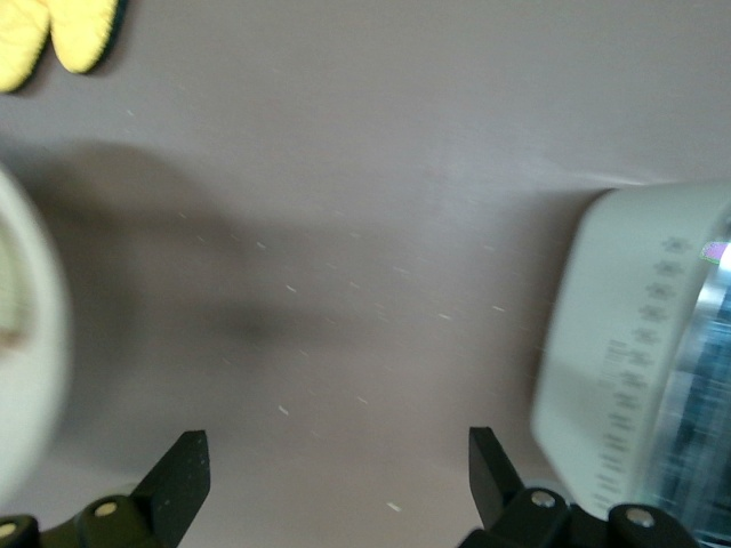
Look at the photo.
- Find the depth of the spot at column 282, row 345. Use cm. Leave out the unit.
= 40.4
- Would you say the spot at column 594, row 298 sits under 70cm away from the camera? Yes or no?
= Yes.
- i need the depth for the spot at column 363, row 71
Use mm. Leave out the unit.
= 365
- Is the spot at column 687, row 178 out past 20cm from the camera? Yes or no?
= Yes.
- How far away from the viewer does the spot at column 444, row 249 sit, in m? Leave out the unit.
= 0.386
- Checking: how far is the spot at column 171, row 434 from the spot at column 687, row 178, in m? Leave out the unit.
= 0.516
